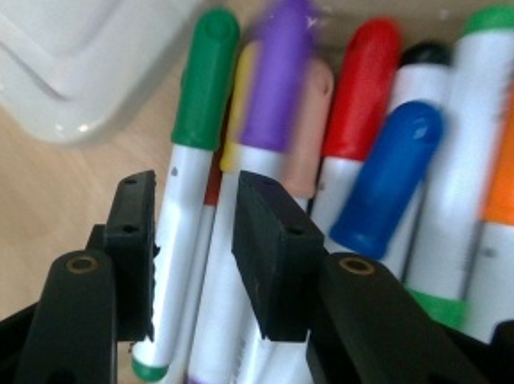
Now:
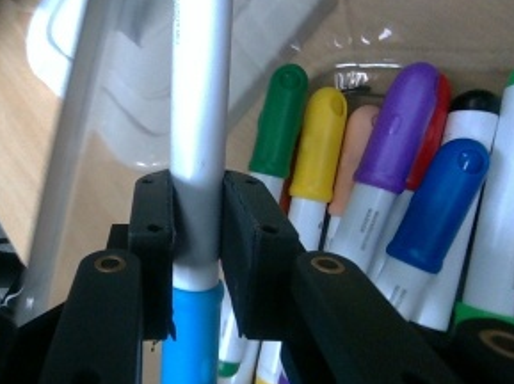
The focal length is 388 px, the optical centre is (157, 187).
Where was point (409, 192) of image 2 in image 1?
[355, 165]
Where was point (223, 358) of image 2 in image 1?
[150, 361]
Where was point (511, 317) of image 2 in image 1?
[457, 300]
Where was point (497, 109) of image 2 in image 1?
[449, 64]
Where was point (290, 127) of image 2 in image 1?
[219, 88]
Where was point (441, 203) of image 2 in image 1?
[391, 178]
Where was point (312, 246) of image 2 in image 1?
hidden
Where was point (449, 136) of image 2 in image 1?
[398, 96]
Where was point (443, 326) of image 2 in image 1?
hidden
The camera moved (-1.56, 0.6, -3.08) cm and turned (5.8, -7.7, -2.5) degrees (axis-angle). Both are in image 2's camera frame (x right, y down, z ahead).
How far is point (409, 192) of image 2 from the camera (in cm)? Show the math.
In image 1: (355, 165)
Lens distortion: small
Corrected for the turn = (355, 165) rotated by (-5.8, 7.7, 2.5) degrees = (426, 215)
Disparity in y = 215 − 192 = 23 px
Pixels from centre = 215 − 187 = 28 px
Depth = (focal length × move down − pixels from centre × move ahead) / disparity = (388 × 0.6 − 28 × (-3.08)) / 23 = (232.8 − (-86.24)) / 23 = 319.04 / 23 = 13.9 cm
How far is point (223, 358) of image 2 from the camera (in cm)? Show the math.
In image 1: (150, 361)
Lens distortion: small
Corrected for the turn = (150, 361) rotated by (-5.8, 7.7, 2.5) degrees = (194, 412)
Disparity in y = 412 − 358 = 54 px
Pixels from centre = 412 − 187 = 225 px
Depth = (focal length × move down − pixels from centre × move ahead) / disparity = (388 × 0.6 − 225 × (-3.08)) / 54 = (232.8 − (-693)) / 54 = 925.8 / 54 = 17.1 cm
